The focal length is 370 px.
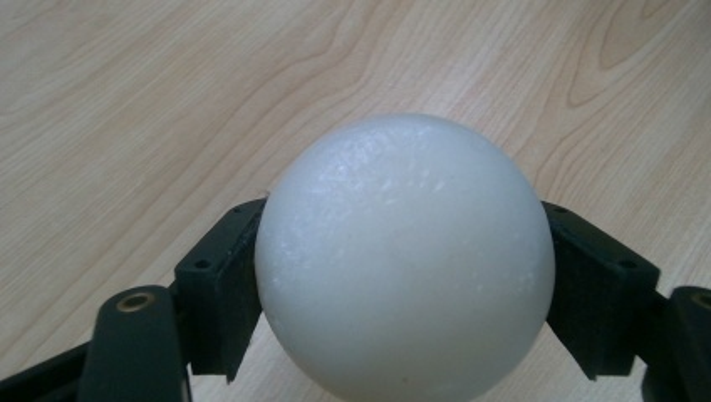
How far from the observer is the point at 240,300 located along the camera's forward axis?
0.076 metres

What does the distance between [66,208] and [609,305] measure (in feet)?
0.723

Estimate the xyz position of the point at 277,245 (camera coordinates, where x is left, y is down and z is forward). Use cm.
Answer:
(1.6, 0.9, 7.5)

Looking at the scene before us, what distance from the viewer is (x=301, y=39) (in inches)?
7.69

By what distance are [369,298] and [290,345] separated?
0.067 feet

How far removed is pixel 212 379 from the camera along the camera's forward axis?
0.154 m

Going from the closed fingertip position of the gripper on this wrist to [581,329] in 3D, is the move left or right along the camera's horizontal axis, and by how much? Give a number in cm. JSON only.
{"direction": "right", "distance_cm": 3.8}

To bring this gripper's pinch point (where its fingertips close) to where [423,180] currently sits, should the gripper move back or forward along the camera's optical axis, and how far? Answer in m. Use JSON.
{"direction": "back", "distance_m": 0.042}

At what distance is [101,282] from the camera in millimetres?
167

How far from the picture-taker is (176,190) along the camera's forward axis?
0.177 meters

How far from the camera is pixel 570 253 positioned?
7.7cm

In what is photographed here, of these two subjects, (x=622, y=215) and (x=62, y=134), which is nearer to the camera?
(x=622, y=215)

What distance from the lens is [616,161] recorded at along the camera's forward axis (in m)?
0.169

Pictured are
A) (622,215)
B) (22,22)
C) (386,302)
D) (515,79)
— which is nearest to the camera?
(386,302)

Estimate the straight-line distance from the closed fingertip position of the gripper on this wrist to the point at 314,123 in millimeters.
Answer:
88

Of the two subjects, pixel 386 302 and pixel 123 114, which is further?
pixel 123 114

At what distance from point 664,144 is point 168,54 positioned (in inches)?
10.04

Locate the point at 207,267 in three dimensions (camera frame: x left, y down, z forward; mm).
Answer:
(28, 13, 69)

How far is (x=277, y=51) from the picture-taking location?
194 mm

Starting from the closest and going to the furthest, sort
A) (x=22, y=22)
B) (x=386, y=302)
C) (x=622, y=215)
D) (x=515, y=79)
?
(x=386, y=302), (x=622, y=215), (x=515, y=79), (x=22, y=22)

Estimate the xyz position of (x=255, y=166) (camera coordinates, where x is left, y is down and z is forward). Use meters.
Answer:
(0.049, -0.017, 0.178)

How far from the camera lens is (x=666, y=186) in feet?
0.540

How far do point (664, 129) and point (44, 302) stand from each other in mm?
302

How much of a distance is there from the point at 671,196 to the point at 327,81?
170mm

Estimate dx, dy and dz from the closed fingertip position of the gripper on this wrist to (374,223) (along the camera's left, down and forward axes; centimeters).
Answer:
(0.6, -0.3, -4.4)

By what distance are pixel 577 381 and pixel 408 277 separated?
4.96 inches

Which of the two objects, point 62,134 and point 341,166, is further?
point 62,134
